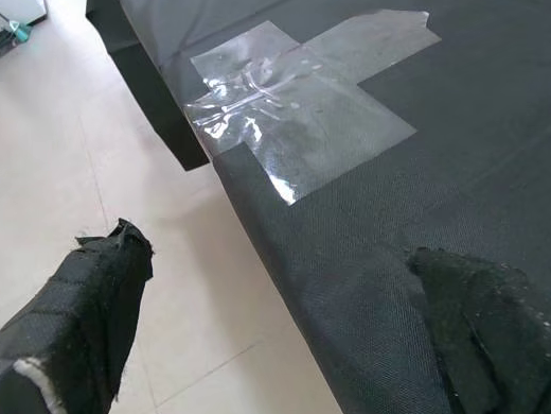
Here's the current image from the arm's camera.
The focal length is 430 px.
**How far away does pixel [532, 354] sit from the point where this was shot?
Options: 0.21m | 0.06m | 0.37m | 0.12m**
0.06m

**Which of the two, pixel [503, 411] or pixel [414, 20], is further from the camera?
Options: pixel [414, 20] | pixel [503, 411]**
pixel [414, 20]

**At what distance from the camera does pixel [338, 342] appear?
Options: 0.08m | 0.23m | 0.40m | 0.13m**
0.13m

